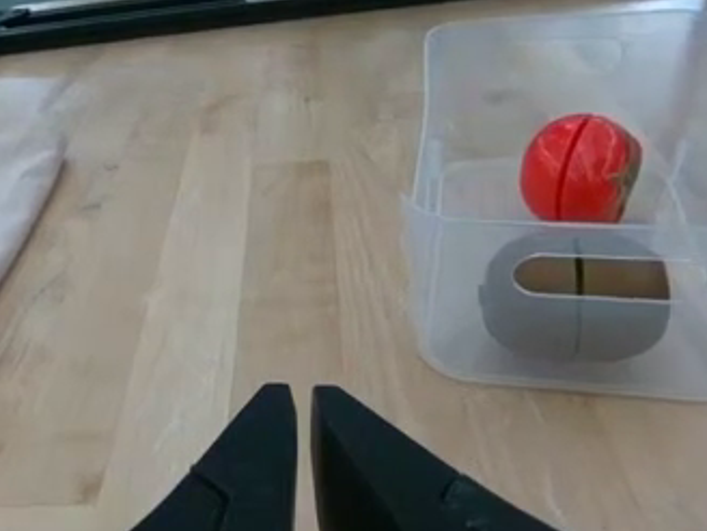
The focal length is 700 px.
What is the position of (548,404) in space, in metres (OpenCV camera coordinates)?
(0.073, 0.053, 0.278)

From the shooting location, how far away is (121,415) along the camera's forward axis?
10.95 inches

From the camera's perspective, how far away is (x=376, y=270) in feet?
1.15

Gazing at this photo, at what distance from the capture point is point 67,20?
68.6cm

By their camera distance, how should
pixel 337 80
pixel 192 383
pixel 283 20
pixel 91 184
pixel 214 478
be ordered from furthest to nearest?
pixel 283 20 → pixel 337 80 → pixel 91 184 → pixel 192 383 → pixel 214 478

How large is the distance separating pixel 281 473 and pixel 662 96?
37.6 centimetres

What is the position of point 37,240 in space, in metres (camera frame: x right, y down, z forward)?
(-0.184, -0.015, 0.387)

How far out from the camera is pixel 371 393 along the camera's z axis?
285 mm

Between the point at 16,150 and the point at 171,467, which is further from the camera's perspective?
the point at 16,150

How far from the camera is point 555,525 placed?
23.6 cm

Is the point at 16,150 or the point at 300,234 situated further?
the point at 16,150

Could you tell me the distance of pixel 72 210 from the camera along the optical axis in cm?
41.2

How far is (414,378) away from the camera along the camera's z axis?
0.29 m

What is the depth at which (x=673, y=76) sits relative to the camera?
383mm

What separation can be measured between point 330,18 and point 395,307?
16.31 inches

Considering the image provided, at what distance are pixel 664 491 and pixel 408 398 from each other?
3.61 inches

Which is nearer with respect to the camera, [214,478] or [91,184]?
[214,478]

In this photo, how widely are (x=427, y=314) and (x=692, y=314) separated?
8.6 cm

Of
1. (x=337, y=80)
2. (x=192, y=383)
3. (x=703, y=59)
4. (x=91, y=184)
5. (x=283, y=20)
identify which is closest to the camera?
(x=192, y=383)

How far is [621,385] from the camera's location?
275mm

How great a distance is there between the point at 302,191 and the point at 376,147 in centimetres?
6.5

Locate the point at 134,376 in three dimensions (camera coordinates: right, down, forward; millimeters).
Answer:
(-97, 49, 297)

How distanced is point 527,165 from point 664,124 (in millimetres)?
98
